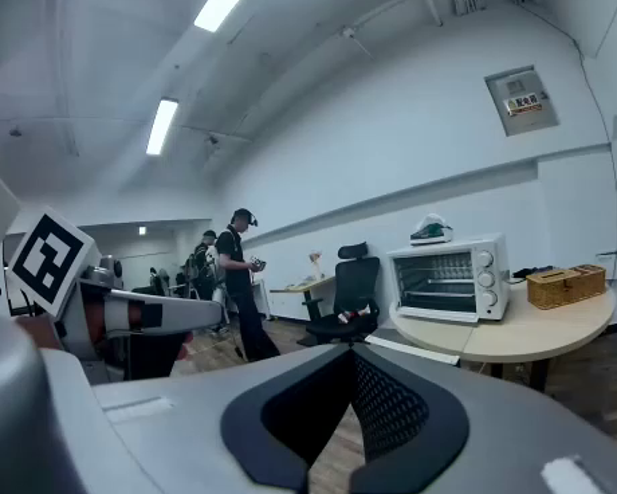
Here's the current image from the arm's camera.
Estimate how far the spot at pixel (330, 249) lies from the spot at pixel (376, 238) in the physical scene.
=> 0.61 meters
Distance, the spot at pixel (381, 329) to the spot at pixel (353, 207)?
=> 1.52 meters
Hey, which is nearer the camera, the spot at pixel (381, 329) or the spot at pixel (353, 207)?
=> The spot at pixel (381, 329)
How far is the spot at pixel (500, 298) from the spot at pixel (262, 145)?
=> 3.32 meters
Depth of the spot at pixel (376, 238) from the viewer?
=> 1.92 meters
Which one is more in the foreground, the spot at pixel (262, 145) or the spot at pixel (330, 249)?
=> The spot at pixel (330, 249)
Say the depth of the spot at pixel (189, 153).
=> 3.43 meters
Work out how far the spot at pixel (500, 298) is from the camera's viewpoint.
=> 0.40 meters
